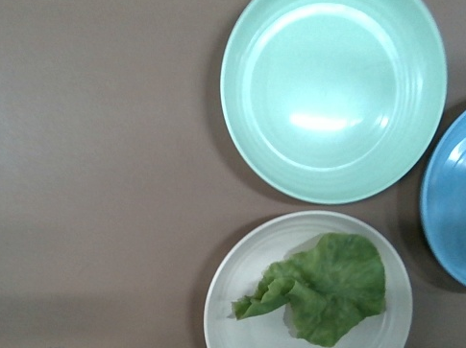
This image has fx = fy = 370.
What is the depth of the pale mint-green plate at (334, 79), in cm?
32.2
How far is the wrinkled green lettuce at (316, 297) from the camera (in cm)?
37.0
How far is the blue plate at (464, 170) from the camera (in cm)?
33.7
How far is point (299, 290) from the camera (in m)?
0.329
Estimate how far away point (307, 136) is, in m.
0.338
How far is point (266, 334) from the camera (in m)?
0.362
